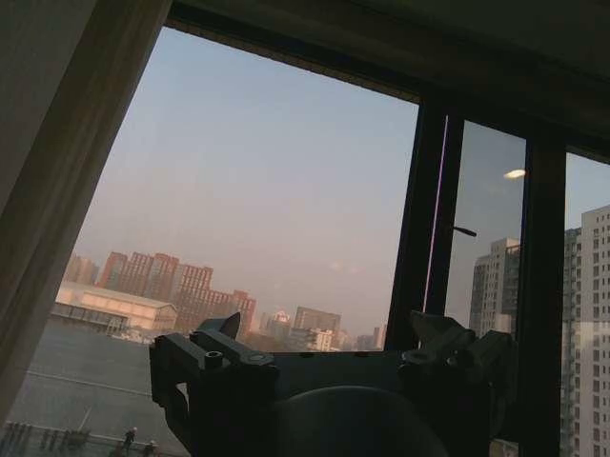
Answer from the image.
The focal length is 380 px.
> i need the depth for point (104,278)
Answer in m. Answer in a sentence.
From the viewpoint of this photo, point (104,278) is 1.26m away.
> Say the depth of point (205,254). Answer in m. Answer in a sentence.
Looking through the camera, point (205,254) is about 1.34m away.
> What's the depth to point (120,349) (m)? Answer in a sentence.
The z-distance from the camera to point (120,349) is 1.22m.
